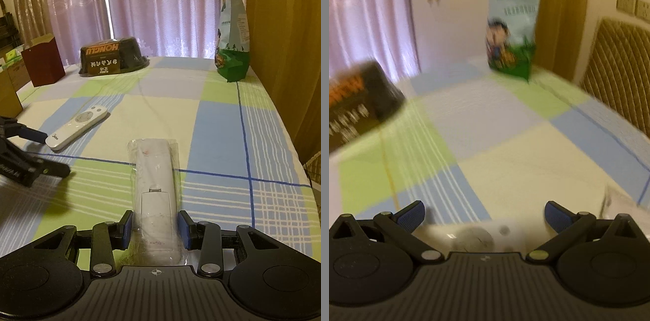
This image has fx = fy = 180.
the snack bag at (233, 49) → the spot at pixel (118, 43) length (cm) = 28.3
measured depth of the dark food bowl at (112, 57) (cm) = 42.4
the checked tablecloth at (218, 118)/the spot at pixel (118, 43) closer to camera = checked tablecloth at (218, 118)
the spot at pixel (107, 107) depth (cm) = 32.3
the snack bag at (233, 49) z-depth (cm) = 32.2
distant one of the spot at pixel (261, 189), the spot at pixel (294, 233) = spot at pixel (261, 189)
nearest pick (the spot at pixel (59, 156), the spot at pixel (106, 123)) = spot at pixel (59, 156)
